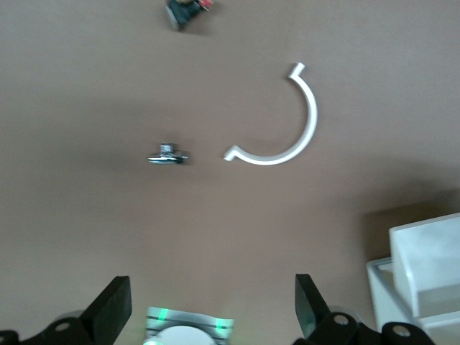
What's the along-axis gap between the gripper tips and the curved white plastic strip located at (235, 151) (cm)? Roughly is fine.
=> Approx. 32 centimetres.
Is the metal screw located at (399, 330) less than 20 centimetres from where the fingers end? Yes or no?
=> Yes.
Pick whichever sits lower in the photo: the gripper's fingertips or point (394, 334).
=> Point (394, 334).
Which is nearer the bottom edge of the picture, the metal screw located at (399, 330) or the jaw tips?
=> The metal screw located at (399, 330).
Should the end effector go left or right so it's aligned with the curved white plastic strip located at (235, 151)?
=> Right.
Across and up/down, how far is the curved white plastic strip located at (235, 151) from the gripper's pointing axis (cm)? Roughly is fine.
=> Right 2 centimetres, up 8 centimetres.
